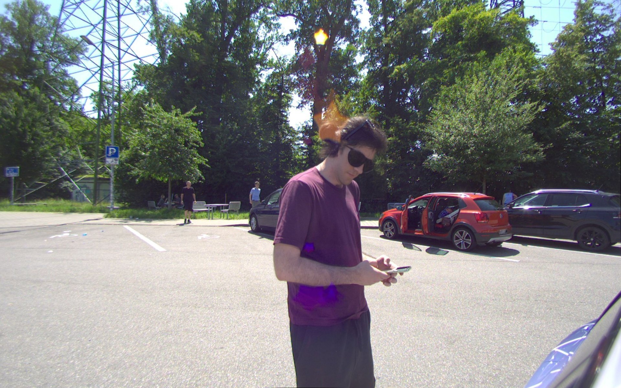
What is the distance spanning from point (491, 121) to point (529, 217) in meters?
10.1

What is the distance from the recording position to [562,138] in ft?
65.0

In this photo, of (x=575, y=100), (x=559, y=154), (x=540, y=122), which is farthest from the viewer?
(x=575, y=100)

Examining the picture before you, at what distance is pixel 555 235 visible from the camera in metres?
9.06

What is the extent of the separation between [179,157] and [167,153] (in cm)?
79

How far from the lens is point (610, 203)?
8289 mm

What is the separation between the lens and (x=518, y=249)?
8448 millimetres

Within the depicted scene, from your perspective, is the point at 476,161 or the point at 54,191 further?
the point at 54,191

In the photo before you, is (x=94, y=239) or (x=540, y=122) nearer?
(x=94, y=239)

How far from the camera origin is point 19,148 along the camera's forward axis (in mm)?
26313

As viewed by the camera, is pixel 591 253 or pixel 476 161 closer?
pixel 591 253

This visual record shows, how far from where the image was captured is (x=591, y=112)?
21533 mm

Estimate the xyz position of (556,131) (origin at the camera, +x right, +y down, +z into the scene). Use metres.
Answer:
(15.40, -3.48, 19.78)

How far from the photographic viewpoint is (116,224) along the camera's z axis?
13.7 metres

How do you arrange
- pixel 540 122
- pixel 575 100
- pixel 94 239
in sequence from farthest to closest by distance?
pixel 575 100 > pixel 540 122 > pixel 94 239

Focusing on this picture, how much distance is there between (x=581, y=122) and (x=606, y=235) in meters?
16.5

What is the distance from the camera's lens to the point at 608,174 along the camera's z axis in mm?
19426

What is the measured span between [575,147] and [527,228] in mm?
17355

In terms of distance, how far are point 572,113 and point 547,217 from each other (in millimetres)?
17673

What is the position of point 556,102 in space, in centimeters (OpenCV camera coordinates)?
(1715, -580, 2202)

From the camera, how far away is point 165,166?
17.9 meters

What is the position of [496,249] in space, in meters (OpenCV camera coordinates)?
(4.93, 1.48, 8.33)

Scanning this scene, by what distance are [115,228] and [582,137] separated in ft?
81.0
